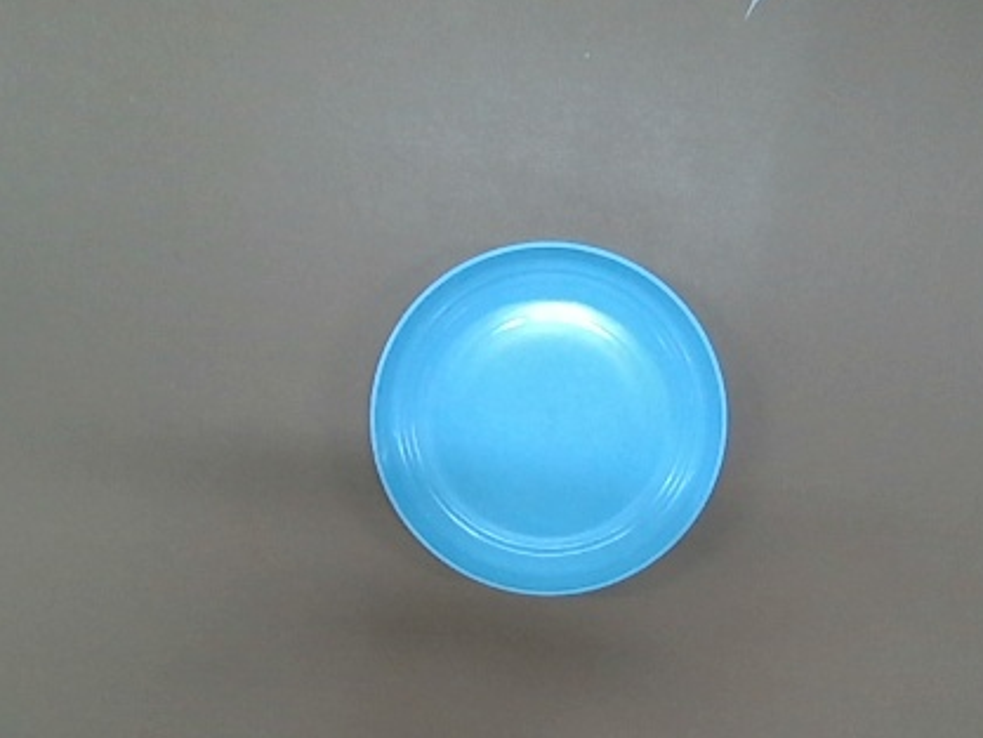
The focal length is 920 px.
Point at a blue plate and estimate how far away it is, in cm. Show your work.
Position in the image: (545, 418)
Edges: (371, 419), (727, 419)
Apparent size = 727 - 371 = 356 px
Physical size: about 19.7 cm
Distance = focal length * physical size / apparent size = 920 * 19.7 / 356 = 50.9 cm
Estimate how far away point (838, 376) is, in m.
0.526
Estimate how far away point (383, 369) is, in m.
0.500
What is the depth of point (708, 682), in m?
0.563
